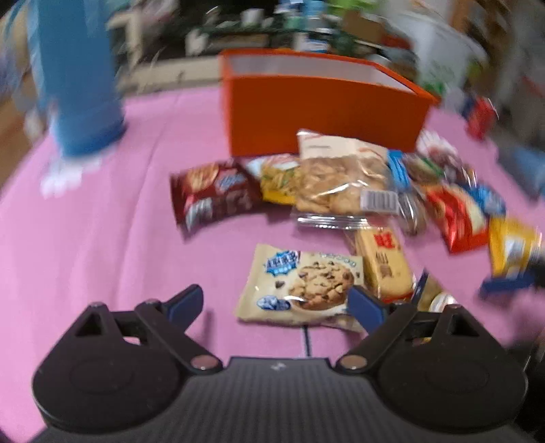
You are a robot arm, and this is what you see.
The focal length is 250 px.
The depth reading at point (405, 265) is 18.3 cm.
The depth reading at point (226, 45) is 122.2 cm.
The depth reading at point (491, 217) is 26.8 cm.
